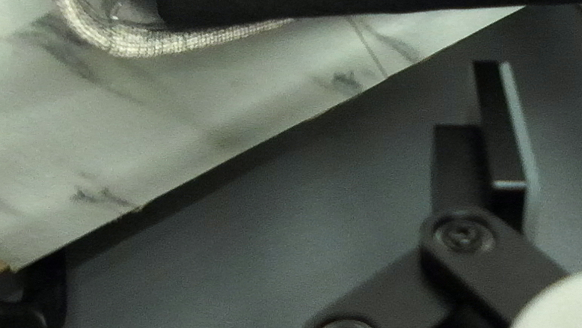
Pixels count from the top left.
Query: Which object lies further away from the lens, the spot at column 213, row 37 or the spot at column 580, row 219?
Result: Measured from the camera, the farther of the spot at column 213, row 37 and the spot at column 580, row 219 is the spot at column 580, row 219.
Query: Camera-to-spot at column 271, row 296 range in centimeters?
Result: In this image, the depth of the spot at column 271, row 296 is roughly 51.2 centimetres.
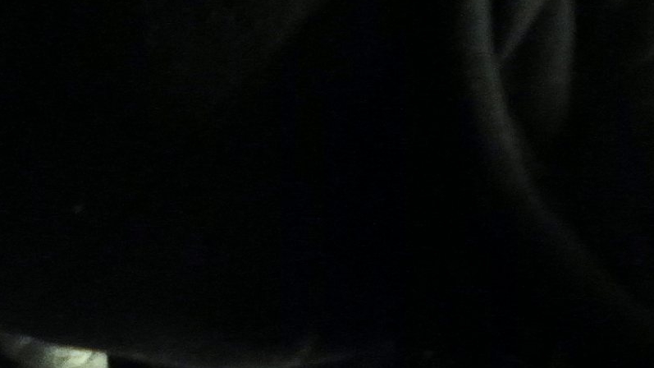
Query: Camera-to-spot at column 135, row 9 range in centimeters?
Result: In this image, the depth of the spot at column 135, row 9 is roughly 11.4 centimetres.
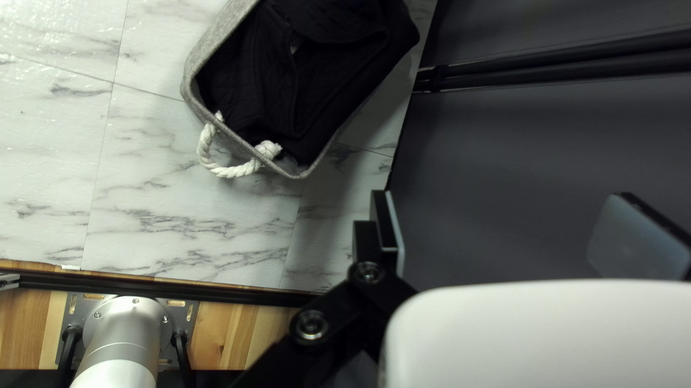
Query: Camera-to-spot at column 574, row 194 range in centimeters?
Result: In this image, the depth of the spot at column 574, row 194 is roughly 43.2 centimetres.
